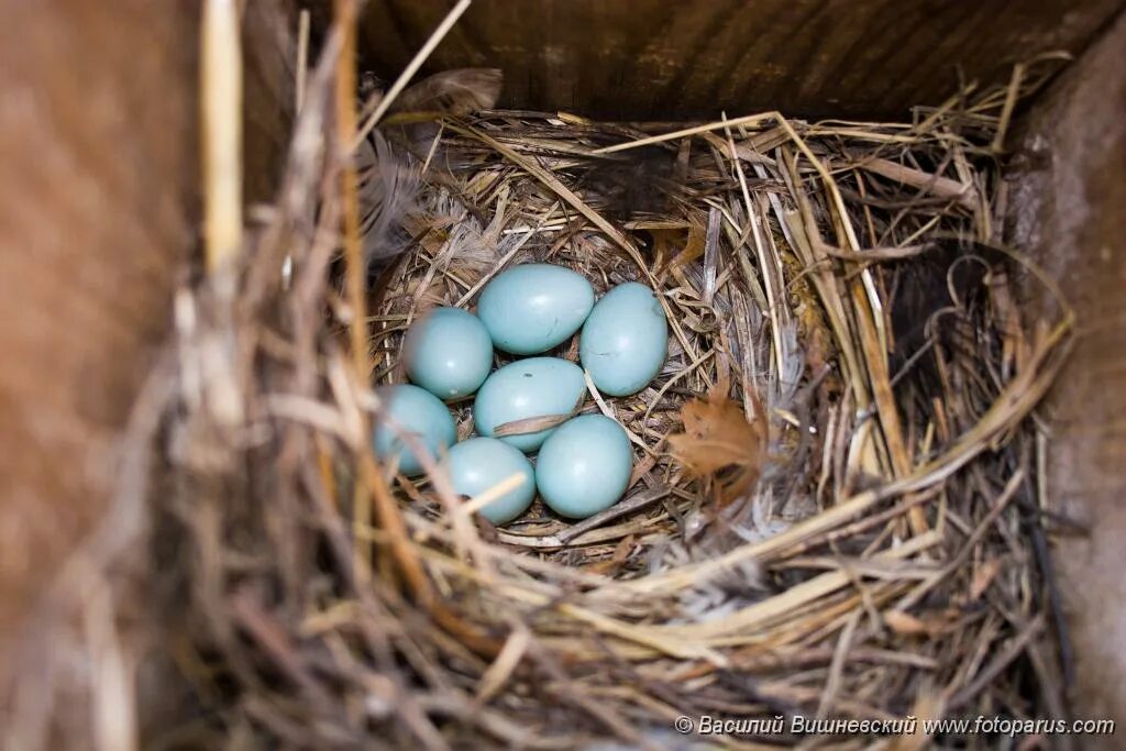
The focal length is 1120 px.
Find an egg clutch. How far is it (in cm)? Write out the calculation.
Position in the image: (525, 389)
Endpoints: (385, 460), (664, 320)
Size in the image = sqrt((664 - 385)^2 + (460 - 320)^2) = 312 px
True size: about 6.3 cm
Depth = focal length * true size / size in the image = 1120 * 6.3 / 312 = 22.6 cm
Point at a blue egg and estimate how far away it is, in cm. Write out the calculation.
Position in the image: (533, 308)
Endpoints: (481, 321), (594, 291)
Size in the image = sqrt((594 - 481)^2 + (321 - 291)^2) = 117 px
True size: about 2.4 cm
Depth = focal length * true size / size in the image = 1120 * 2.4 / 117 = 23.0 cm
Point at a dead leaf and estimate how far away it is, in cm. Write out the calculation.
Position in the image: (719, 442)
Endpoints: (699, 397), (741, 495)
Size in the image = sqrt((741 - 699)^2 + (495 - 397)^2) = 107 px
True size: about 2.0 cm
Depth = focal length * true size / size in the image = 1120 * 2.0 / 107 = 20.9 cm
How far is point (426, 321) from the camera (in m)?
0.221
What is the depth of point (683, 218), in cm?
22.5
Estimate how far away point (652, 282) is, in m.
0.236
